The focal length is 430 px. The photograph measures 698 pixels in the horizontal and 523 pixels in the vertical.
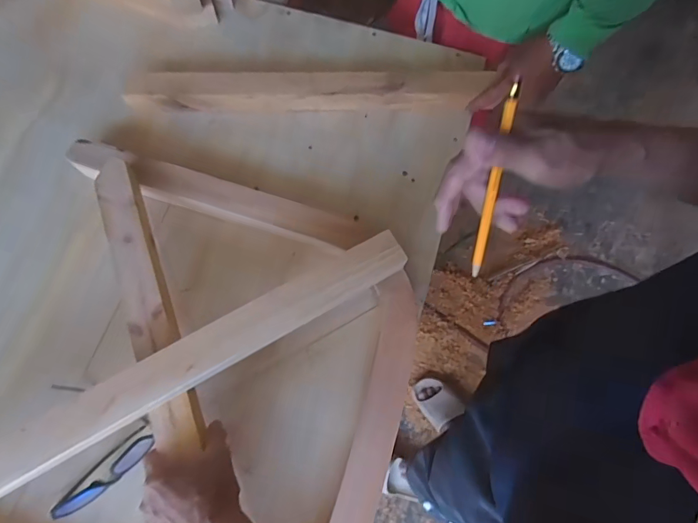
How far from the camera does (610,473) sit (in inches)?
17.57

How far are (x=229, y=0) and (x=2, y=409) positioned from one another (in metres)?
0.699

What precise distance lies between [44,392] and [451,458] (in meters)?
0.525

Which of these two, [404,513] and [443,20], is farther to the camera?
[404,513]

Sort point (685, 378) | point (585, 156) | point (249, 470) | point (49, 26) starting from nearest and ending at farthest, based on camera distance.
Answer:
point (685, 378), point (585, 156), point (249, 470), point (49, 26)

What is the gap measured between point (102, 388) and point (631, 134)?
0.532 meters

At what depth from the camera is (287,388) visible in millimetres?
593

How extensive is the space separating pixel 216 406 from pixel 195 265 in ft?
0.662

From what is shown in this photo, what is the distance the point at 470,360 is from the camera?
1.278 m

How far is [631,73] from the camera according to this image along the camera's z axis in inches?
61.34

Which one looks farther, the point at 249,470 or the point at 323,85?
the point at 323,85

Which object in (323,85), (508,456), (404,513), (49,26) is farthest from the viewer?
(404,513)

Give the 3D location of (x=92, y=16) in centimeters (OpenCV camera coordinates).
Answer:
(-45.9, -43.9, 77.5)

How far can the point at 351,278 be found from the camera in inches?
20.27

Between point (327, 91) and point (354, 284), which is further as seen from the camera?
point (327, 91)

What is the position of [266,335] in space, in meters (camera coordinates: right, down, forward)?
(-0.096, 0.086, 0.497)

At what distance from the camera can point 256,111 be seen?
67.5cm

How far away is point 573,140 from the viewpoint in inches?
11.41

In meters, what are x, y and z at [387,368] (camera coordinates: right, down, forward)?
(0.118, 0.329, 1.301)

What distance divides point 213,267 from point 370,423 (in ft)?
2.733

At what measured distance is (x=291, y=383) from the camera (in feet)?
1.958

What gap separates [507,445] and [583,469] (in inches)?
3.08

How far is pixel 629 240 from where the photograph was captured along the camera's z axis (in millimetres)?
1338
